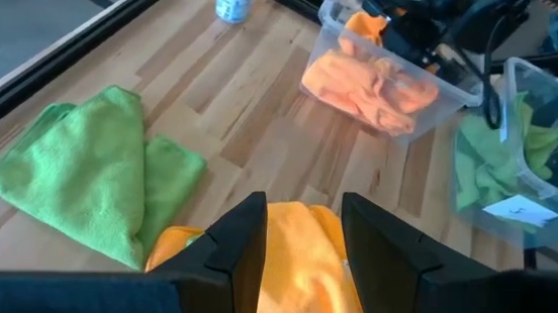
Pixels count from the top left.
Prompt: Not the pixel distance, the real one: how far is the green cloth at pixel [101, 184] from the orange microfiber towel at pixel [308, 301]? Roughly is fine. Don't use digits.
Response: twenty-five centimetres

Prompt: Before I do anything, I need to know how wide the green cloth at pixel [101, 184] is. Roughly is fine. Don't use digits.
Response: twenty centimetres

